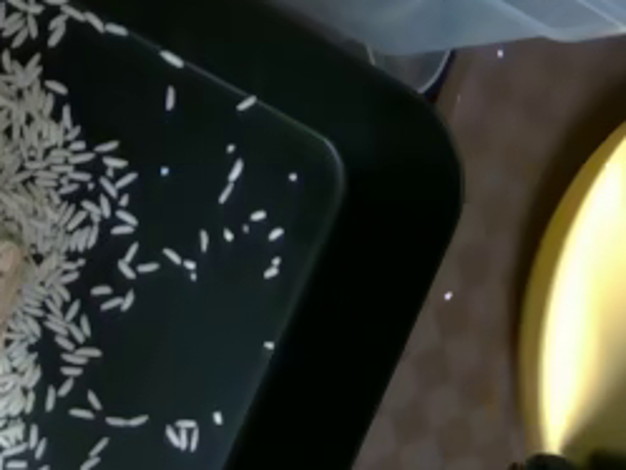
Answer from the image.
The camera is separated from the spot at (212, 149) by 23 centimeters.
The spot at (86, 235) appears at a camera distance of 21 centimeters.
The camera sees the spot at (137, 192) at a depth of 22 centimeters.
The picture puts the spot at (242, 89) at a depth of 23 centimeters.
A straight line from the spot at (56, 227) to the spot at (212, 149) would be 5 centimeters long.
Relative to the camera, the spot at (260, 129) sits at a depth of 23 centimeters.
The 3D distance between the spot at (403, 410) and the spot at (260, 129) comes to 10 centimeters.
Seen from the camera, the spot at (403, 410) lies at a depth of 26 centimeters.
